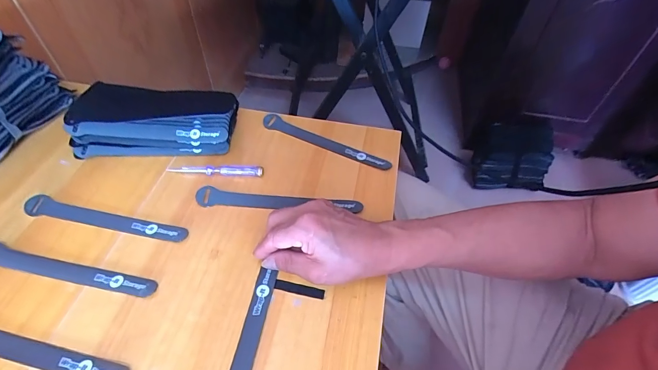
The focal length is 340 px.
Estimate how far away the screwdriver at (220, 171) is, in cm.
43.9
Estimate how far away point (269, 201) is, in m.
0.41
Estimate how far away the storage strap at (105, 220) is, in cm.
39.3
